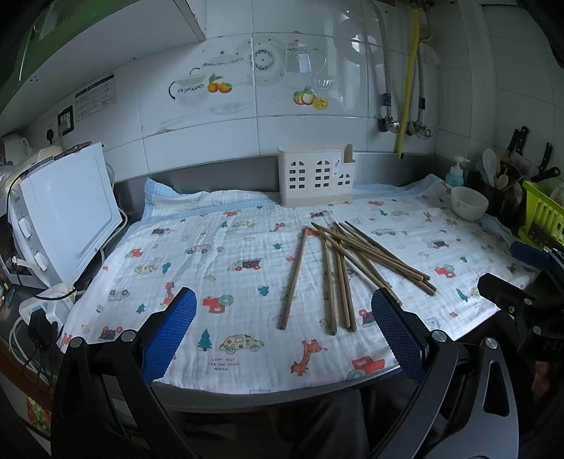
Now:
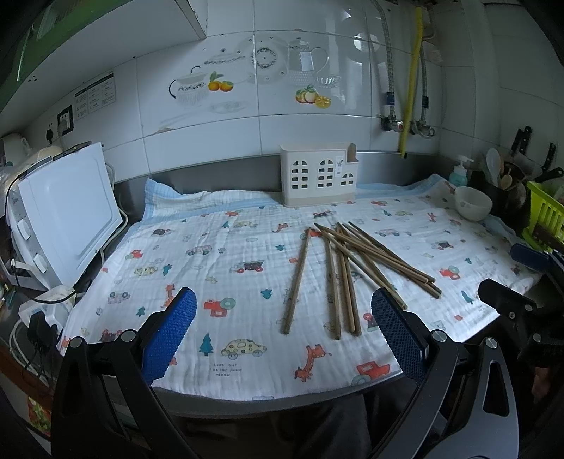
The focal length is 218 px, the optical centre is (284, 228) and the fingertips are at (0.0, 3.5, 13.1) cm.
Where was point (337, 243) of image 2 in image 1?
[333, 242]
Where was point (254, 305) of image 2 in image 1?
[252, 303]
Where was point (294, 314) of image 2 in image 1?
[290, 311]
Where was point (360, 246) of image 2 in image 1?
[356, 245]
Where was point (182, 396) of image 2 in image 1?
[181, 390]
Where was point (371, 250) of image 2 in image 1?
[367, 249]
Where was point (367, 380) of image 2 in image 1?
[362, 374]
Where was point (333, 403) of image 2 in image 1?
[330, 399]
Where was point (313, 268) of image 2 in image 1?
[309, 266]
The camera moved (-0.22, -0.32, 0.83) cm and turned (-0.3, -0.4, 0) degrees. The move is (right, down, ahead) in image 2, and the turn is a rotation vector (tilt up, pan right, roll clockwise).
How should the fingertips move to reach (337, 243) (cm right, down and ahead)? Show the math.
Match in image 1: (333, 242)
Lens distortion: small
Without the rotation = (333, 242) rotated by (0.3, 0.4, 0) degrees = (335, 241)
Disparity in x = 335 − 337 = -2 px, too small to triangulate
Depth by eye ≈ 37.2 cm
Right of the camera ≈ 9.2 cm
Down from the camera ≈ 2.7 cm
From the fingertips = (right, down, depth) − fingertips = (9.2, 2.7, 37.2) − (0.0, 3.5, 13.1) = (9.2, -0.8, 24.1) cm
Between the fingers? no
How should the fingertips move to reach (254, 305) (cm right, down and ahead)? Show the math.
Match in image 1: (252, 303)
Lens distortion: small
Without the rotation = (252, 303) rotated by (0.3, 0.4, 0) degrees = (254, 302)
Disparity in y = 302 − 305 = -3 px, too small to triangulate
Depth by eye ≈ 27.7 cm
Right of the camera ≈ -4.0 cm
Down from the camera ≈ 10.4 cm
From the fingertips = (right, down, depth) − fingertips = (-4.0, 10.4, 27.7) − (0.0, 3.5, 13.1) = (-4.0, 6.9, 14.6) cm
Between the fingers? no
